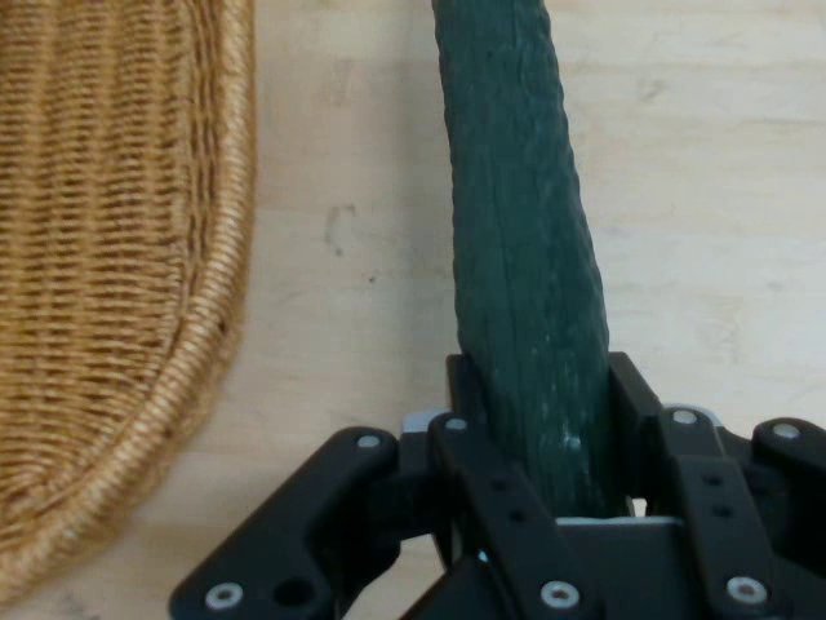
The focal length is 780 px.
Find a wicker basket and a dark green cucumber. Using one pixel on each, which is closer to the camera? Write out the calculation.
Wicker basket: at (127, 102), depth ≈ 32.2 cm
Dark green cucumber: at (529, 284), depth ≈ 17.8 cm
Compare the depths: 17.8 < 32.2
Answer: dark green cucumber
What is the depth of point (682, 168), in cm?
28.7
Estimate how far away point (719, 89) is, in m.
0.30
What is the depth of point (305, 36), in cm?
32.8
